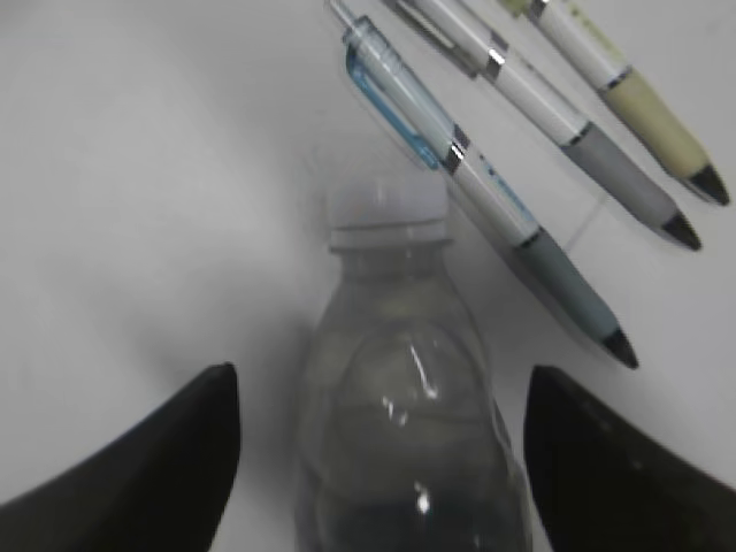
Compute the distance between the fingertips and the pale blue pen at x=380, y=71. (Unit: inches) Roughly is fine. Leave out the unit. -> 4
